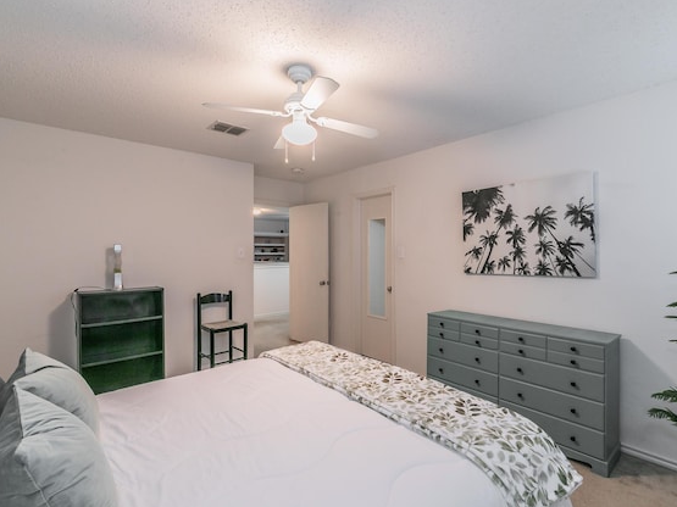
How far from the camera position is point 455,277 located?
3265mm

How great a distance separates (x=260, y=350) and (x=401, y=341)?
2121mm

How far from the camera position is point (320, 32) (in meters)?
1.66

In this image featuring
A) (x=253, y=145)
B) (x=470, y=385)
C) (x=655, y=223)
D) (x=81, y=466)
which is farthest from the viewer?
(x=253, y=145)

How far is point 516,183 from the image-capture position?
2797mm

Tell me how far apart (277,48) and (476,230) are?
7.15 feet

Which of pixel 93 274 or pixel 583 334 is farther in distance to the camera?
pixel 93 274

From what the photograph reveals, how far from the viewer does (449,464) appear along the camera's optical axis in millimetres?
1174

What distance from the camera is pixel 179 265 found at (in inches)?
141

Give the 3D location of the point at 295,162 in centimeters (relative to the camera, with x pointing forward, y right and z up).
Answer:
(404, -49, 105)

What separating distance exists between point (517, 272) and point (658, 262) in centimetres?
86

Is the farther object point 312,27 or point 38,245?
point 38,245

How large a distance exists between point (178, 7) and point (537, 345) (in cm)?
281

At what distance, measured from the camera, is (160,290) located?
10.7 ft

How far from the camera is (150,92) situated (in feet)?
7.58

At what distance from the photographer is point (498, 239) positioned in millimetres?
2920

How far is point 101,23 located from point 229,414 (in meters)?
1.89

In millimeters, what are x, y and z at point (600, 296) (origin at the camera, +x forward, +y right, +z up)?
(2376, 1831, -302)

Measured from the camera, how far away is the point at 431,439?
4.40 feet

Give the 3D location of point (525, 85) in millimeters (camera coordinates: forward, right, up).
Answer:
(2171, 1186, 1062)

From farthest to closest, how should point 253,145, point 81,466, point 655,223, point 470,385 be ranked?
point 253,145, point 470,385, point 655,223, point 81,466

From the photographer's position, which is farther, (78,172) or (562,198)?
(78,172)

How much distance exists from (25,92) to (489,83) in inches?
118
